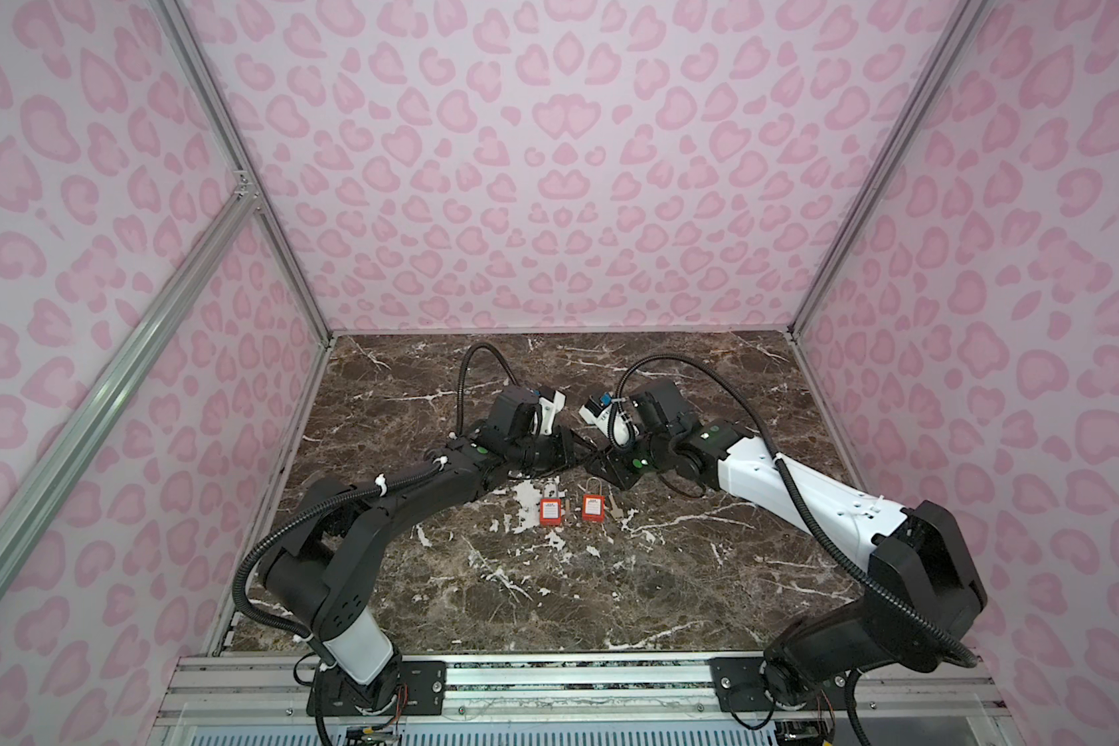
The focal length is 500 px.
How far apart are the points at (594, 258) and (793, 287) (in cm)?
49.0
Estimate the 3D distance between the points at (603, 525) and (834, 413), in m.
0.62
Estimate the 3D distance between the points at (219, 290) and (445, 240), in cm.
43.5
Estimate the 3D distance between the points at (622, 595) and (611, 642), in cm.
7.4
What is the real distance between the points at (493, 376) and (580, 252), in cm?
34.0
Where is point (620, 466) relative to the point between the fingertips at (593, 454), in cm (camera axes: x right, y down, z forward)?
2.8, 0.1, -10.9
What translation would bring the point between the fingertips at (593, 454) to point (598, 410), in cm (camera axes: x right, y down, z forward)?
-0.4, -8.2, -10.2
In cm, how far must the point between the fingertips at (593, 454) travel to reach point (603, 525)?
15.7
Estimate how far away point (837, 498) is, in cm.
49.5
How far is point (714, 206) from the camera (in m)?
1.02
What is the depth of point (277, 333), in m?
1.08
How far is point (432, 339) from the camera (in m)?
1.23
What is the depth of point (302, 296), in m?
1.14
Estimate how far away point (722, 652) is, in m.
0.79
